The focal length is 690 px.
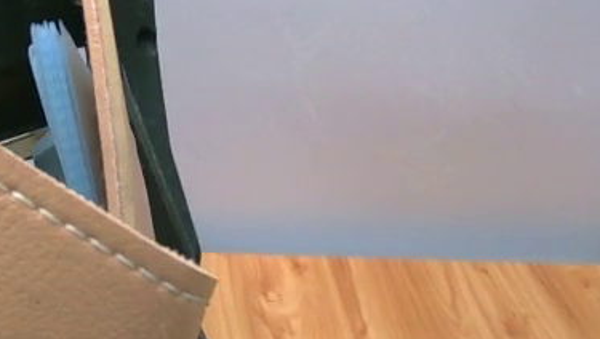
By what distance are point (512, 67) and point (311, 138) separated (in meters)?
0.214

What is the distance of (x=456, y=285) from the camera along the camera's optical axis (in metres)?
0.820

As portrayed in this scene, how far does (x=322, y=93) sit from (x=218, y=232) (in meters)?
0.205

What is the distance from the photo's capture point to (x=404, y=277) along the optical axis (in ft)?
2.664

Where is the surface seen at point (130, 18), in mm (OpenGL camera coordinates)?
(-57, 51, -227)

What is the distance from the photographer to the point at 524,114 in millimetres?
797

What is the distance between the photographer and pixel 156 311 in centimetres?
6.7

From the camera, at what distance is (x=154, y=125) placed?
0.756 ft

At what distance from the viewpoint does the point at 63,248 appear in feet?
0.203

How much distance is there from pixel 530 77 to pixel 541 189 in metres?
0.159

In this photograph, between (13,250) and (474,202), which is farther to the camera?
(474,202)

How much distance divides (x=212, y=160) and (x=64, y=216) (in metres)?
0.686

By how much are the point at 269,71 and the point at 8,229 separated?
648 millimetres

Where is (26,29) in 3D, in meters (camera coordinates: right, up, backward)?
(-0.091, 0.047, -0.220)

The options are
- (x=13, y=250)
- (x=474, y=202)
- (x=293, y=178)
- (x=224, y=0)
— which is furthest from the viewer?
(x=474, y=202)

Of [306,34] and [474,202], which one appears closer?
[306,34]

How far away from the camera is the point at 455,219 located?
86.7 centimetres

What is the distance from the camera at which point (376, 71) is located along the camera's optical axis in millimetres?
726

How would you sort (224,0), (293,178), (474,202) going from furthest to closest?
(474,202), (293,178), (224,0)

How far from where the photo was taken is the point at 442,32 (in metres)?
0.717

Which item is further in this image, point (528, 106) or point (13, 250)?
point (528, 106)

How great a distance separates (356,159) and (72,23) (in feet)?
1.876

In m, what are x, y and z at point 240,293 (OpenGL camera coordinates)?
(-0.065, -0.133, -0.732)
